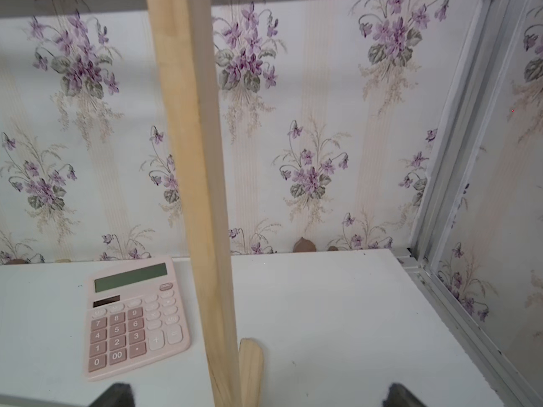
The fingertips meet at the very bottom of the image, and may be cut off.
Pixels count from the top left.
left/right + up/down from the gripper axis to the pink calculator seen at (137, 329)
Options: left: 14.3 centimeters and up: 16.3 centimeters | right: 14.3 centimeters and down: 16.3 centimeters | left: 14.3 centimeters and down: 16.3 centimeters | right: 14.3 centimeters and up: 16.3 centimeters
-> left: 14.3 centimeters and down: 16.3 centimeters
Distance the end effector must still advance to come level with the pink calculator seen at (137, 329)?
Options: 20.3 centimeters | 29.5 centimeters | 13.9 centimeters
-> 20.3 centimeters
